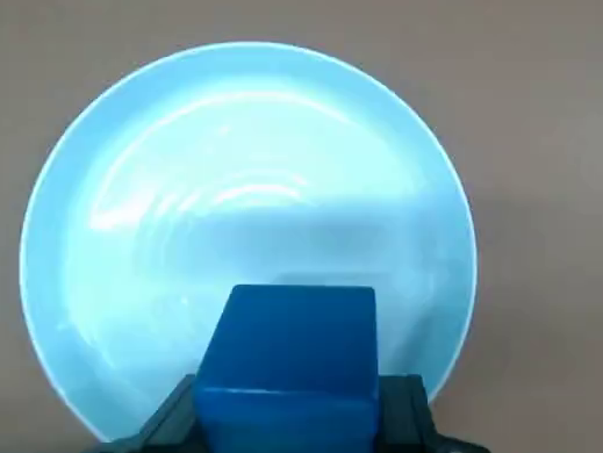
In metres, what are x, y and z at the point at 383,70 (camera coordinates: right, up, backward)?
(0.038, 0.071, -0.208)

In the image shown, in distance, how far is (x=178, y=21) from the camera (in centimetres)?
20.1

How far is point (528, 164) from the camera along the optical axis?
213mm

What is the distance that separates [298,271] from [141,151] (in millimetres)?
85

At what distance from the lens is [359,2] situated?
8.11 inches

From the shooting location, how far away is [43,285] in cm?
18.5

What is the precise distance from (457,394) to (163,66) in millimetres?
198

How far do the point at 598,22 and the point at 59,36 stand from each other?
0.246 metres

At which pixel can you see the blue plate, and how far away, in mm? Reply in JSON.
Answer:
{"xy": [245, 191], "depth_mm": 202}

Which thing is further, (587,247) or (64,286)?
(587,247)

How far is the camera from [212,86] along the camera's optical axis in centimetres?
19.6

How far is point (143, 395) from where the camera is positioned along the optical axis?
0.644ft

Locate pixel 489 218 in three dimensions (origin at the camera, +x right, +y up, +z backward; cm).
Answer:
(9.1, 0.4, -21.2)

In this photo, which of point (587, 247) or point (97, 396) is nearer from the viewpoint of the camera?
point (97, 396)

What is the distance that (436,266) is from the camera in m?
0.204

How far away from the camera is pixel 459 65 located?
0.210 m

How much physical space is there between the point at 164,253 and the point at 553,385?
200 millimetres

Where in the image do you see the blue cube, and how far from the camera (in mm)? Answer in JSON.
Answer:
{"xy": [291, 388], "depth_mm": 109}
